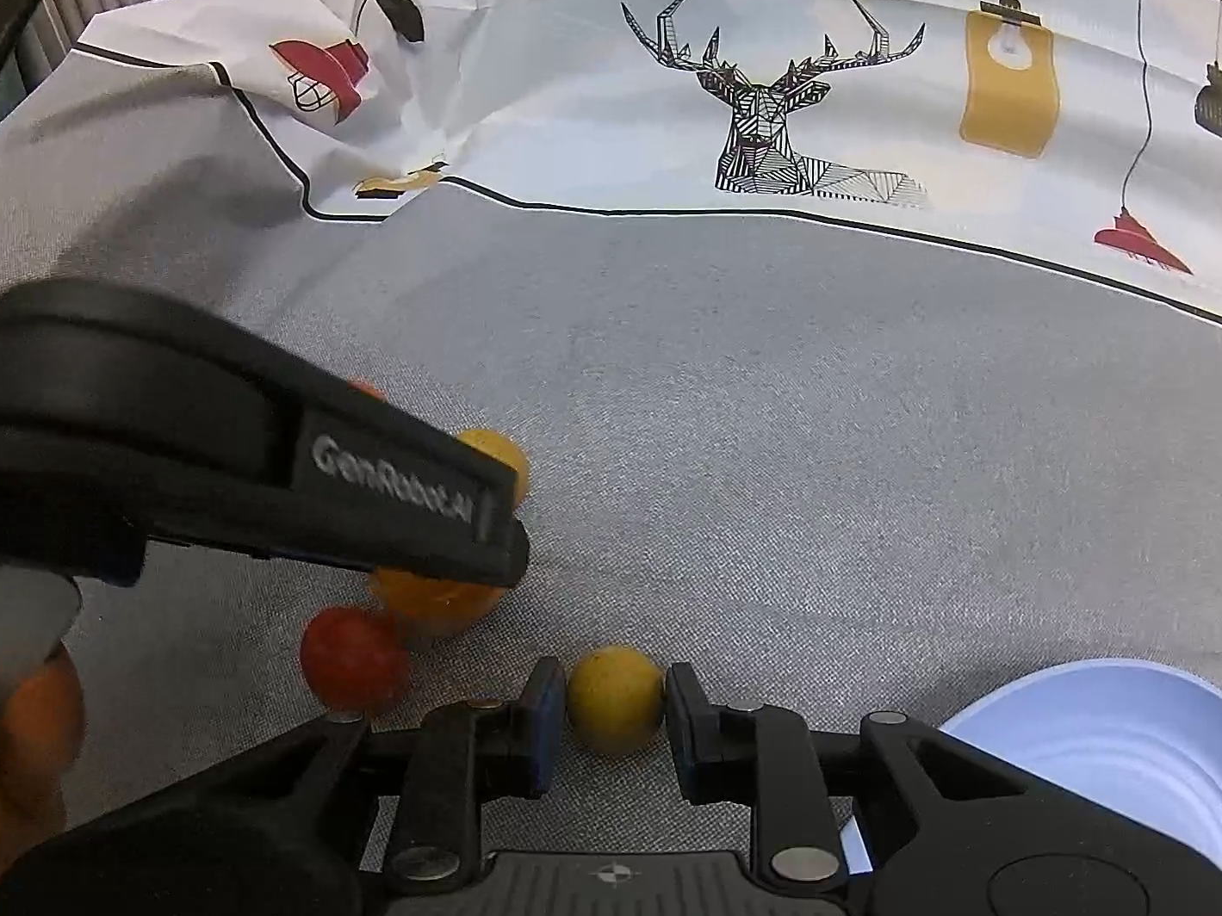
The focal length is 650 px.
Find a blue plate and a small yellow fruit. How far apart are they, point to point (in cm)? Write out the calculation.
Blue plate: at (1141, 739), depth ≈ 13.8 cm
Small yellow fruit: at (615, 684), depth ≈ 13.3 cm
Gap in the image plane ≈ 16.1 cm
Depth gap = 13.8 - 13.3 = 0.5 cm
Straight-line distance = √(gap in the image plane² + depth gap²) = √(16.1² + 0.5²) = 16.1 cm
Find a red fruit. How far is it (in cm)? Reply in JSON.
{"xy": [352, 657], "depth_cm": 16.8}
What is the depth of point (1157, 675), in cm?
13.5
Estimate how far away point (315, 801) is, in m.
0.065
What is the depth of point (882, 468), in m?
0.213
